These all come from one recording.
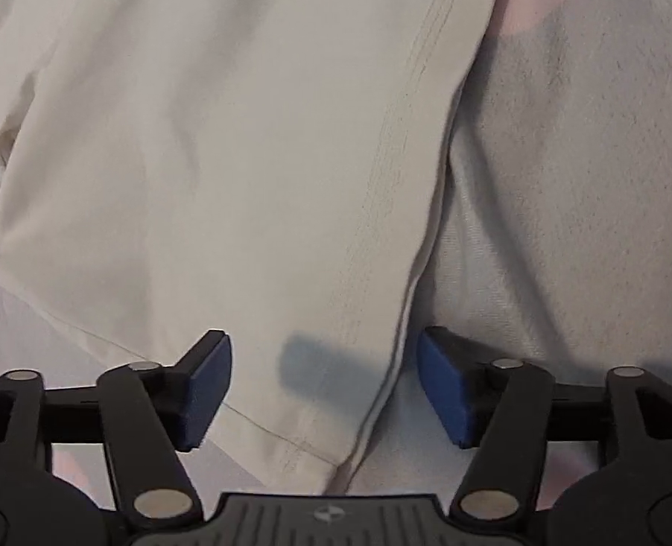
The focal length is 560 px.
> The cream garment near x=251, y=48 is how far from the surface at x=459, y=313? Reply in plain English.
Close to 123 mm.
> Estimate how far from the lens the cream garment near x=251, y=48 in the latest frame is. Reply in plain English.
I'd say 193 mm.
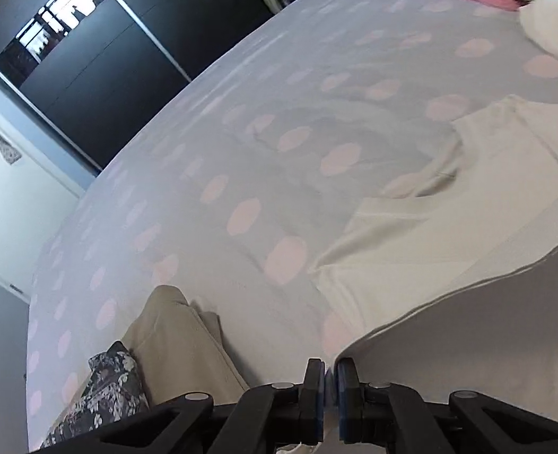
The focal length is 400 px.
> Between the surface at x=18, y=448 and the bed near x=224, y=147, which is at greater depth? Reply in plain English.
The surface at x=18, y=448 lies farther out.
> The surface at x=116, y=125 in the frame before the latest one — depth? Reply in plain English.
225 mm.
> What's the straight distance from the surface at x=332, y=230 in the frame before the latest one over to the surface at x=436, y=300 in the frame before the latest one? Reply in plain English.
Around 40 mm, point to point.
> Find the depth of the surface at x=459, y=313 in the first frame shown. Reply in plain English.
It's about 147 mm away.
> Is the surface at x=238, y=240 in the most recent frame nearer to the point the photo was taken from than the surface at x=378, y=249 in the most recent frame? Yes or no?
no
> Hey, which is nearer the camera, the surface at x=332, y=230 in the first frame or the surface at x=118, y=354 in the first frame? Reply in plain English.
The surface at x=332, y=230 in the first frame is closest.
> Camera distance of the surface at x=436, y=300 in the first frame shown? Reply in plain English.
It's roughly 151 mm from the lens.
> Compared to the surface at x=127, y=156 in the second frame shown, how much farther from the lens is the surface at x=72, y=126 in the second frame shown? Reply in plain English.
Approximately 816 mm.
